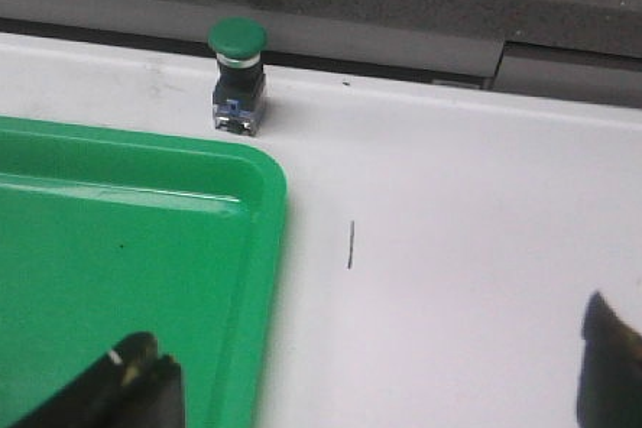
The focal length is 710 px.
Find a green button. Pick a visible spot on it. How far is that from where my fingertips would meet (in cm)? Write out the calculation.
Where the fingertips would meet: pixel (379, 379), depth: about 11.7 cm
Green button: pixel (236, 38), depth: about 46.7 cm
Forward = object depth - fingertip depth = 46.7 - 11.7 = 35.0 cm
Right of the fingertips: about -8.5 cm
Down from the fingertips: about -12.7 cm
Total distance = sqrt(forward^2 + right^2 + down^2) = sqrt(35.0^2 + (-8.5)^2 + (-12.7)^2) = 38.2 cm
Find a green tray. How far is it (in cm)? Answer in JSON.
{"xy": [58, 237], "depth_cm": 43.3}
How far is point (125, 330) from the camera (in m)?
0.399
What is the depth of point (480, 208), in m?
0.496
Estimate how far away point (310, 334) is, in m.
0.413
